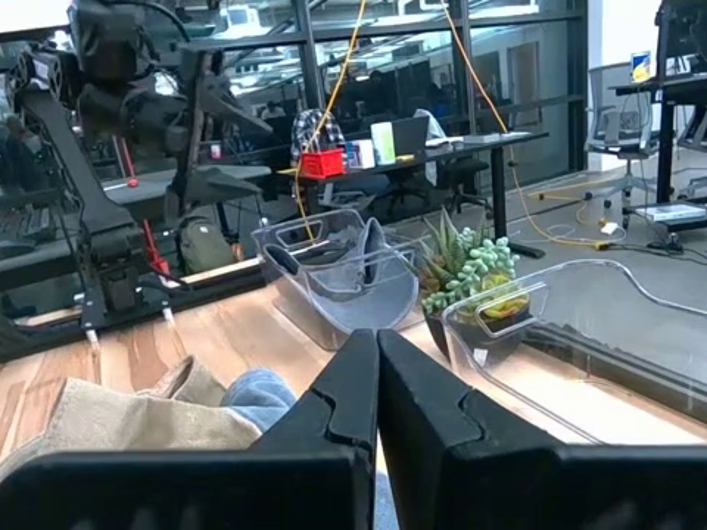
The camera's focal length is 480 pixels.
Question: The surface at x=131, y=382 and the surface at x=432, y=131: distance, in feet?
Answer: 9.7 ft.

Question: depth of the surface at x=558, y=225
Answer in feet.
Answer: 12.5 ft.

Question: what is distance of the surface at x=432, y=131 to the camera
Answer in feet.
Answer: 10.5 ft.

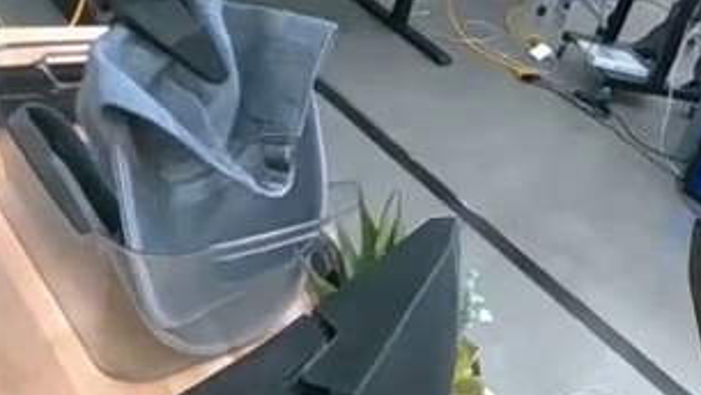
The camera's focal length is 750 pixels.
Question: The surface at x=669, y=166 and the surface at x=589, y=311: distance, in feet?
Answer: 4.2 ft.

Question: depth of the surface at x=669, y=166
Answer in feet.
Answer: 10.1 ft.

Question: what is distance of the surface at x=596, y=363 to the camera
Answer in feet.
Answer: 6.4 ft.

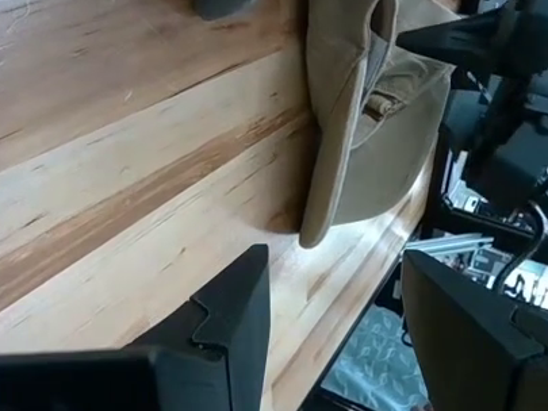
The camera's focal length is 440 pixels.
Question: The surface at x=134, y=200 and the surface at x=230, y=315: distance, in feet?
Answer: 0.4 ft.

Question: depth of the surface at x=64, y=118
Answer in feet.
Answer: 0.5 ft.

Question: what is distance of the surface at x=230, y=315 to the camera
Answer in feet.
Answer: 0.2 ft.

